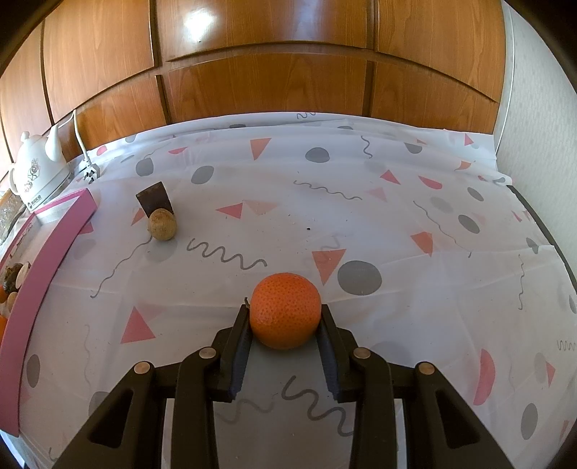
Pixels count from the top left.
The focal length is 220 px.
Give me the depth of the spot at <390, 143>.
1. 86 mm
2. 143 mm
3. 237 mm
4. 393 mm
3.
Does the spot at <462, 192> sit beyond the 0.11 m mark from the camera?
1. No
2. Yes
2.
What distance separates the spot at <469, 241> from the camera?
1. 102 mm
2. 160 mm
2.
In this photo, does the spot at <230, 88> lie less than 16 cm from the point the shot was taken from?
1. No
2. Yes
1.
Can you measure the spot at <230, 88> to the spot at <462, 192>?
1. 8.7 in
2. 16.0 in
2.
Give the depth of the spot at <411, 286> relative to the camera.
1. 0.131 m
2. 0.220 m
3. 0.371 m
1.
